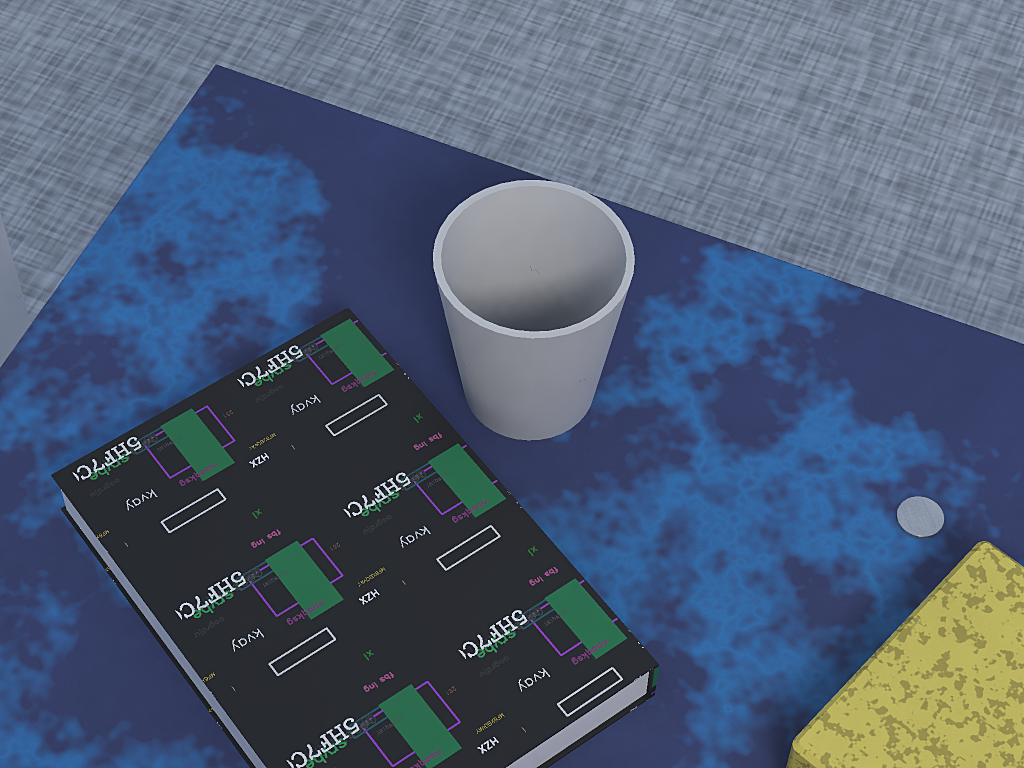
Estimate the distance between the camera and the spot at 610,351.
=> about 891 mm
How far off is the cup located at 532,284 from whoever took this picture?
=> about 871 mm
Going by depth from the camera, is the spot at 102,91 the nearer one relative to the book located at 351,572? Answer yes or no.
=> no
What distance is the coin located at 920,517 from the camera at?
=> about 846 mm
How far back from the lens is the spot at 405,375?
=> about 853 mm
